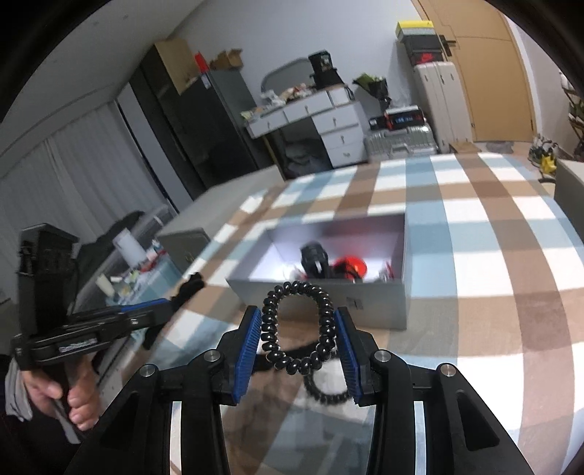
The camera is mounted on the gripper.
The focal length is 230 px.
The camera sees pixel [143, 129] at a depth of 214.8 centimeters.
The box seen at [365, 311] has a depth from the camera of 17.6 centimeters.
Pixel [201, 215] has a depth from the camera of 61.4 centimeters.
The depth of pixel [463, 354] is 13.0 centimeters.
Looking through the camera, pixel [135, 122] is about 209.1 centimeters away.
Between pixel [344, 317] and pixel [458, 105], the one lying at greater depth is pixel [458, 105].
